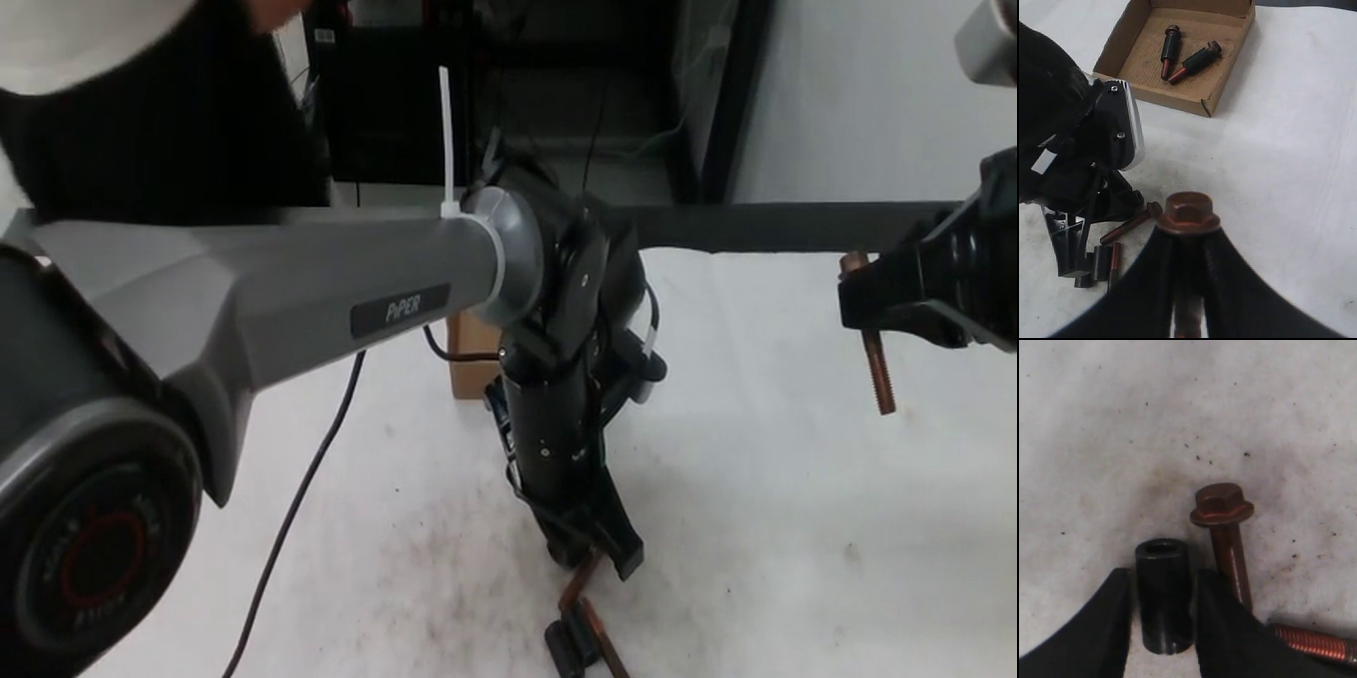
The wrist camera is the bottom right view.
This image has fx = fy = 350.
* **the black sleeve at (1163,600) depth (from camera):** 109 mm
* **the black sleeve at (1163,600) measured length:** 37 mm
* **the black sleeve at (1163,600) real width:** 17 mm
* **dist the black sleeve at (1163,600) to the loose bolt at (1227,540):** 28 mm
